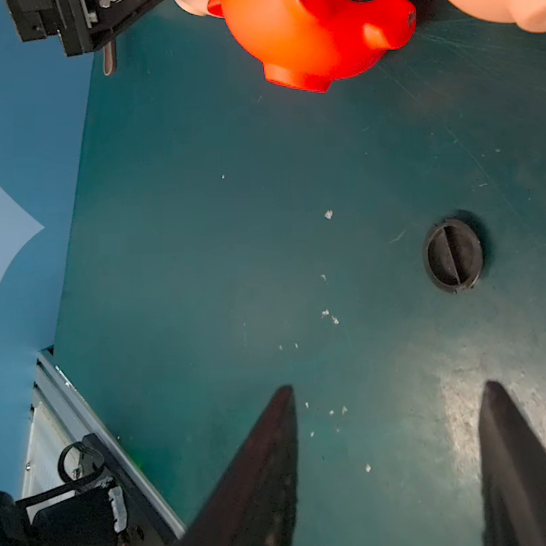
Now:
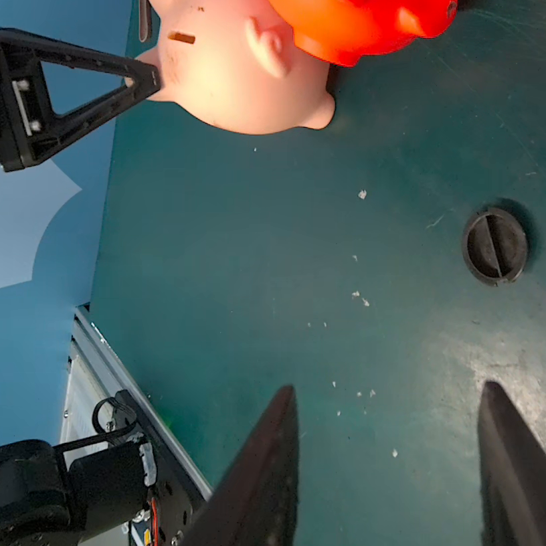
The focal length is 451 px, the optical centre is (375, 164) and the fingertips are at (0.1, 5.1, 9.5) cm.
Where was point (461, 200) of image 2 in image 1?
[421, 214]
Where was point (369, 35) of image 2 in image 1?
[335, 55]
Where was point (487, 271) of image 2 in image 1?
[447, 279]
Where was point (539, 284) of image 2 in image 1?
[495, 289]
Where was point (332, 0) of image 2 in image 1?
[300, 19]
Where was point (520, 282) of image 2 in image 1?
[478, 288]
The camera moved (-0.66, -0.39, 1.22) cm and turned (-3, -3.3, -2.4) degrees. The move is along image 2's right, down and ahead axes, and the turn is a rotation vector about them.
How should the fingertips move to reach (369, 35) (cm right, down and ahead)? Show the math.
Match in image 1: (335, 55)
Lens distortion: small
Without the rotation = (335, 55) rotated by (3, 3.3, 2.4) degrees = (366, 29)
Shift in y = 29 - 35 = -6 px, too small to triangulate
Depth ~ 23.5 cm
Right of the camera ~ -0.3 cm
Down from the camera ~ -6.3 cm
From the fingertips = (right, down, depth) - fingertips = (-0.3, -6.3, 23.5) - (0.1, 5.1, 9.5) = (-0.4, -11.4, 14.0) cm
Between the fingers? no
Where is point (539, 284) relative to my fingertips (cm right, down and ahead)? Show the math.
Match in image 1: (495, 289)
Lens distortion: small
Without the rotation = (495, 289) rotated by (3, 3.3, 2.4) degrees = (517, 271)
Shift in x = 517 - 539 = -22 px
Pixels from centre = 517 - 375 = 142 px
Depth = (focal length * move right - pixels from centre * move ahead) / shift = (451 * (-0.66) - 142 * 1.22) / (-22) = (-297.66 - 173.24) / (-22) = -470.9 / (-22) = 21.4 cm
Right of the camera ~ 7.8 cm
Down from the camera ~ 5.3 cm
From the fingertips = (right, down, depth) - fingertips = (7.8, 5.3, 21.4) - (0.1, 5.1, 9.5) = (7.7, 0.2, 11.9) cm
Between the fingers? no
